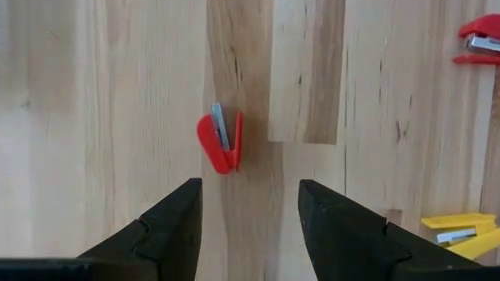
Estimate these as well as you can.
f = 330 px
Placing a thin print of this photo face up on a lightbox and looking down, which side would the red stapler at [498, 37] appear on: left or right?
Right.
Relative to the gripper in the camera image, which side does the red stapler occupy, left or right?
Right.
